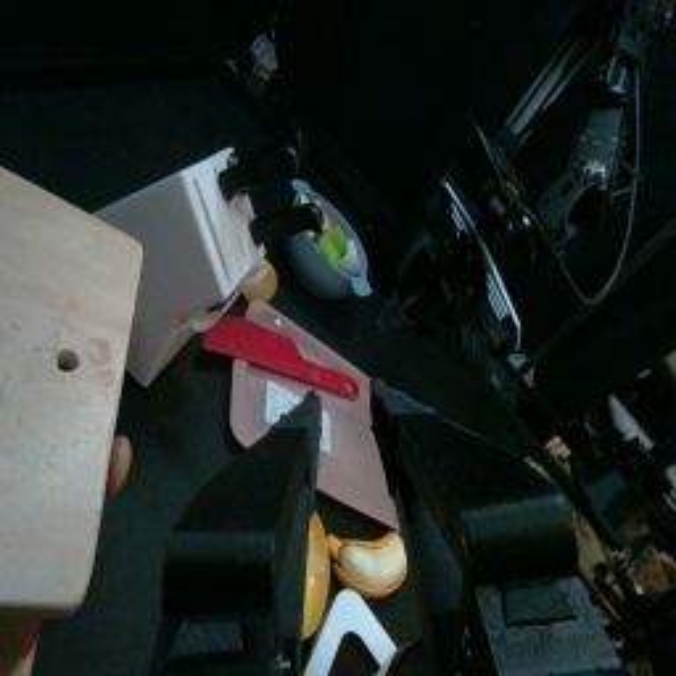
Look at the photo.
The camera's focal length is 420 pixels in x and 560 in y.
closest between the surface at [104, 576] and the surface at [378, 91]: The surface at [104, 576].
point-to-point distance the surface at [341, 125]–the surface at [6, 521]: 76 centimeters.
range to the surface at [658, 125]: 65 centimeters.
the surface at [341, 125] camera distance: 80 centimeters.
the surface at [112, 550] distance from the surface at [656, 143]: 84 centimeters.
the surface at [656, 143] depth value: 67 centimeters.
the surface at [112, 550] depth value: 25 centimeters.
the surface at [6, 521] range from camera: 13 centimeters.
